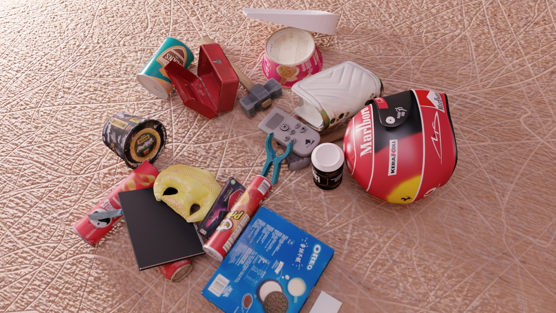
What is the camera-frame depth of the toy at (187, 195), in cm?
96.2
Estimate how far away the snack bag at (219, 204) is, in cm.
94.0
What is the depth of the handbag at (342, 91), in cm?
100.3
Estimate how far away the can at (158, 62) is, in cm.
113.4
